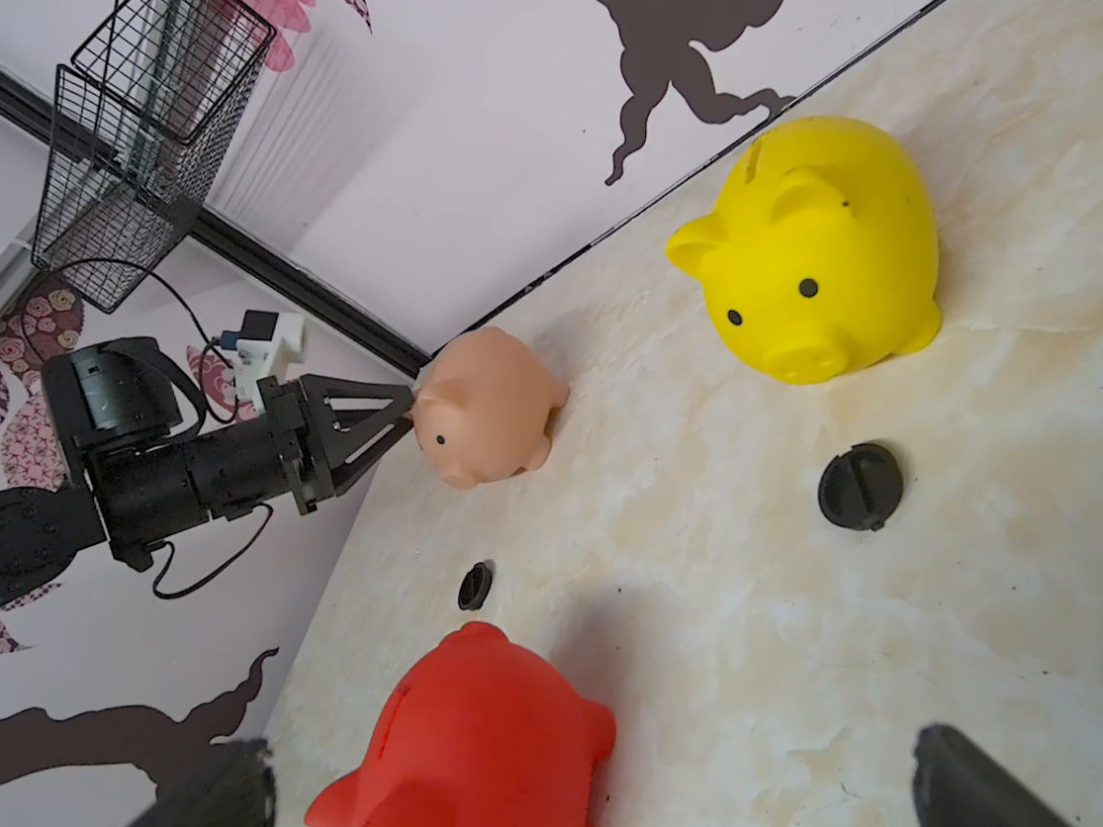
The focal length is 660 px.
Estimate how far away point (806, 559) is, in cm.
30.0
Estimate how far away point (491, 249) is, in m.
0.78
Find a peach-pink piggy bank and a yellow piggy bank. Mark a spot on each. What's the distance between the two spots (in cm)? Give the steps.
Peach-pink piggy bank: at (491, 395), depth ~ 51.1 cm
Yellow piggy bank: at (807, 254), depth ~ 26.4 cm
Offset in the image plane ~ 17.0 cm
Depth offset = 51.1 - 26.4 = 24.7 cm
Total distance = sqrt(offset in the image plane**2 + depth offset**2) = sqrt(17.0**2 + 24.7**2) = 30.0 cm
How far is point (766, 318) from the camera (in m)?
0.28
